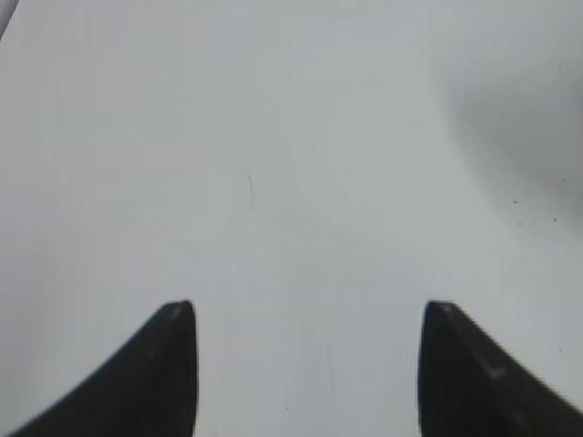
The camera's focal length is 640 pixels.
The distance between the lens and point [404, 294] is 41.8 centimeters.
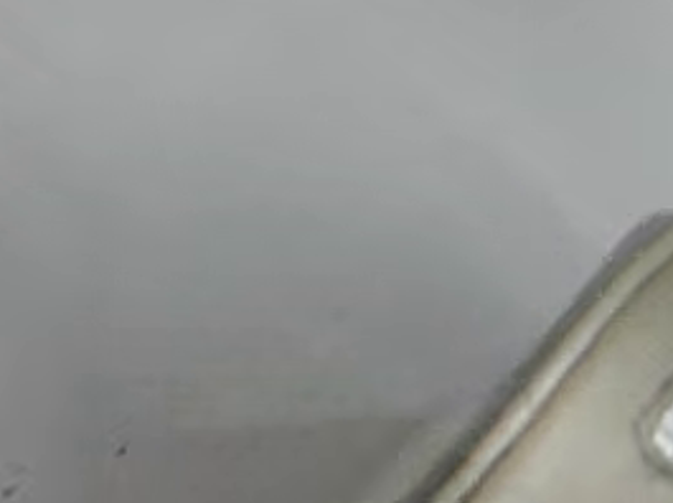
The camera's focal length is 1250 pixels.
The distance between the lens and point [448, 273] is 34.7 centimeters.
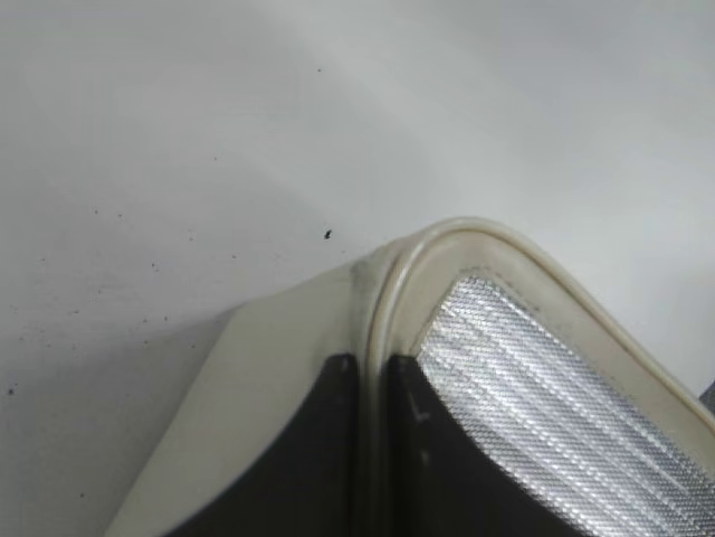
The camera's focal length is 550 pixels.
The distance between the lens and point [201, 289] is 23.7 centimeters.
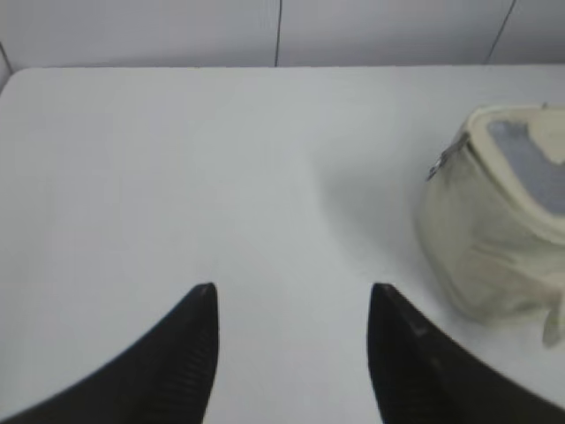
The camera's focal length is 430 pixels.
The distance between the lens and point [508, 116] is 39.7 centimeters.
